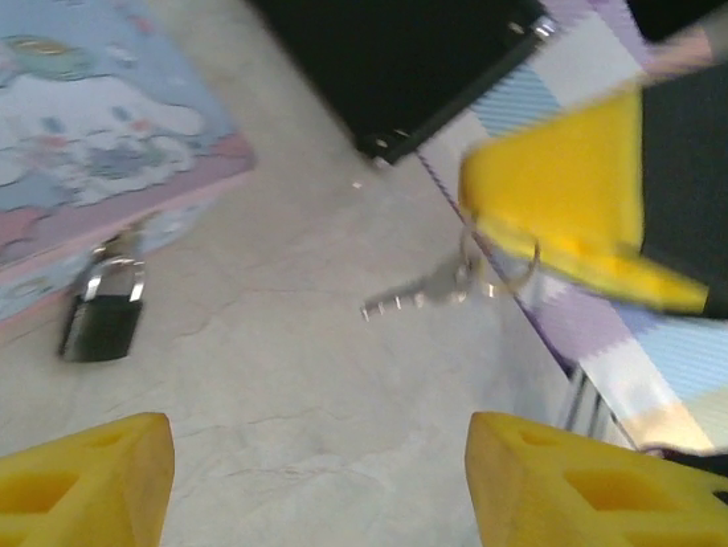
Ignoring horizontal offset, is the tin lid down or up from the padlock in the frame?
up
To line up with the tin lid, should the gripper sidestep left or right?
left
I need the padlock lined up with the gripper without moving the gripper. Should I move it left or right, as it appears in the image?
right
